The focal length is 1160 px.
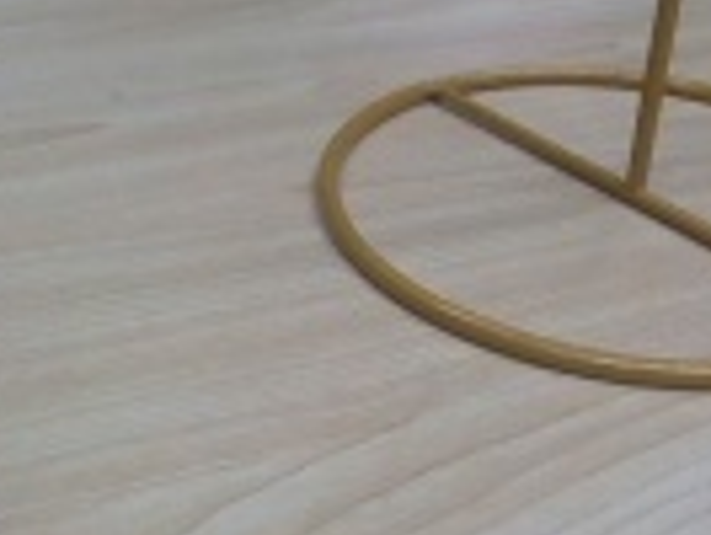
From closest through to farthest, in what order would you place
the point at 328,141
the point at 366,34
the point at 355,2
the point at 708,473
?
the point at 708,473
the point at 328,141
the point at 366,34
the point at 355,2

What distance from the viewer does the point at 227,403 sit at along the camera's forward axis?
0.22 m

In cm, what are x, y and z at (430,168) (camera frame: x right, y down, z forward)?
(2.0, -2.6, 31.0)

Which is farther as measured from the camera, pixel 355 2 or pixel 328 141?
pixel 355 2

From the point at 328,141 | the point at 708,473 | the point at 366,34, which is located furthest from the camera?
the point at 366,34

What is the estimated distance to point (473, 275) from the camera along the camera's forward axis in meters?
0.27

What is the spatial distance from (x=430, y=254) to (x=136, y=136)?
9.7 cm

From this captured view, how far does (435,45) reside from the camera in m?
0.39

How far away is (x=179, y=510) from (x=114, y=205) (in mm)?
109

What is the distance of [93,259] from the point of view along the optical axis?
26.6cm

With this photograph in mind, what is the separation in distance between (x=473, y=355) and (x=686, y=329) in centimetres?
4.9

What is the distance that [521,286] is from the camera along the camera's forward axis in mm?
263

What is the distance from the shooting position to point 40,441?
0.21m

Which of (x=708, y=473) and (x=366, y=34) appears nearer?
(x=708, y=473)

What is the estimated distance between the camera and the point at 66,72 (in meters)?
0.36

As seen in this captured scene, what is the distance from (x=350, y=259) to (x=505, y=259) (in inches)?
1.43

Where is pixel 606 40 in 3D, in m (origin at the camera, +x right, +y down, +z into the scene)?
(0.088, -0.079, 0.400)

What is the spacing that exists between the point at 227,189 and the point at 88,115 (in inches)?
2.40

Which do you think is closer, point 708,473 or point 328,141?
point 708,473

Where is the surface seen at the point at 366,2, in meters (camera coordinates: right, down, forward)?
(0.004, -0.095, 0.422)

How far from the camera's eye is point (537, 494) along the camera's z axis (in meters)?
0.20

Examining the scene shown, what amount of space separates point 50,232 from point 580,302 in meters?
0.12

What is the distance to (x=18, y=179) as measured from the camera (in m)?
0.30
